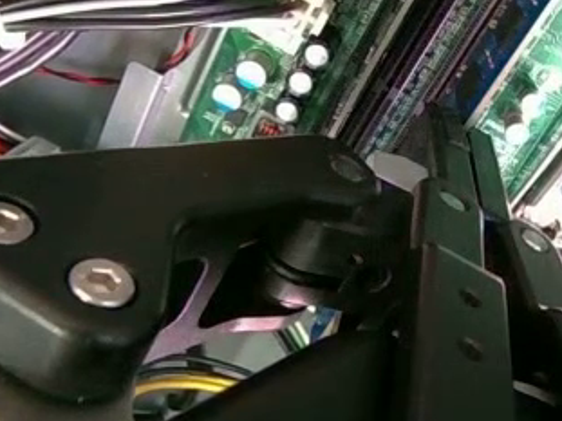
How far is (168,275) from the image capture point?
0.081 metres

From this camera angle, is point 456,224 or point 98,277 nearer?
point 98,277

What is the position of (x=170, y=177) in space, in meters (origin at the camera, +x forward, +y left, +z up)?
(0.096, 0.014, 0.004)

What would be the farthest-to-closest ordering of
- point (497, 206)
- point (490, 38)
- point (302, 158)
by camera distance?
point (490, 38) → point (497, 206) → point (302, 158)

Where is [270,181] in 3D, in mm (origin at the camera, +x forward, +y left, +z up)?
(104, 1, 4)

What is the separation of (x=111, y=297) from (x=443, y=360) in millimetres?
36

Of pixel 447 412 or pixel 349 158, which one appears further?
pixel 349 158

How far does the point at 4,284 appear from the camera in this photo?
7.3cm

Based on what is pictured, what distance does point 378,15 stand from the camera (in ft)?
0.571

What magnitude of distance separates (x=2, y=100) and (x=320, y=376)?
0.609 feet

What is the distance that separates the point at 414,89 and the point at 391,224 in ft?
0.247

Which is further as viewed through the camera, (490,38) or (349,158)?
(490,38)

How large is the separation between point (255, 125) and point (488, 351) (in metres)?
0.126

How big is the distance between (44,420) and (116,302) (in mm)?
13

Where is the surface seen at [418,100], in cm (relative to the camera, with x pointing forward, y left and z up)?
(18.4, -3.6, 2.9)

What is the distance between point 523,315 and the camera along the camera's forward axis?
0.344ft

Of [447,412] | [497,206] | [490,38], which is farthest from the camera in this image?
[490,38]

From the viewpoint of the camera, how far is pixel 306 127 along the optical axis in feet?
0.639

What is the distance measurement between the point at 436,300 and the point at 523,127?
0.363 feet

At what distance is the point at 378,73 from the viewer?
17.8 centimetres

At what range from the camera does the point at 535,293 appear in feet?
0.349

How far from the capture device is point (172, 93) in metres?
0.215

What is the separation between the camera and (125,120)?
0.722 ft
